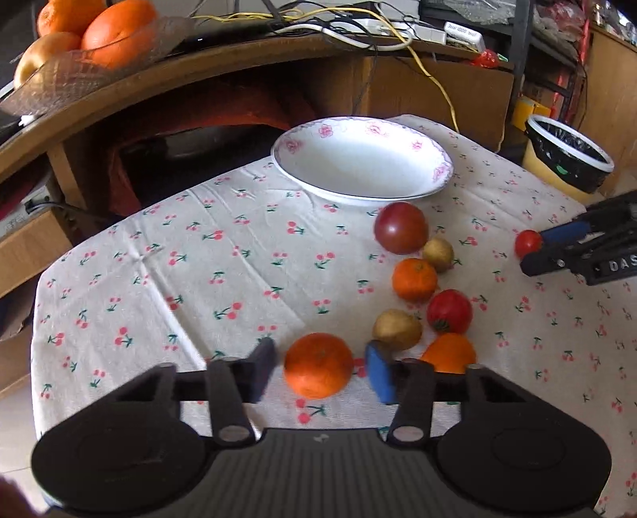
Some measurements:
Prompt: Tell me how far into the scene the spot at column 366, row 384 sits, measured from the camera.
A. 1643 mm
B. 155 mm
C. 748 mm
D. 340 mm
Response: B

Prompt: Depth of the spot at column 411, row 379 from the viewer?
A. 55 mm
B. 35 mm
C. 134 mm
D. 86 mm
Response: D

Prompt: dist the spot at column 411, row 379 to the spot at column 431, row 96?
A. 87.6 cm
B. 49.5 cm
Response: B

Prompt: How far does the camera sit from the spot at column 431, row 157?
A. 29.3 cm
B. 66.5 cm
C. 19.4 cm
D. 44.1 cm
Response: A

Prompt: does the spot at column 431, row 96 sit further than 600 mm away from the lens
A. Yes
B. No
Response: B

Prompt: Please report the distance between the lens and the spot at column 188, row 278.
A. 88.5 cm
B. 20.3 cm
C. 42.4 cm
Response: B

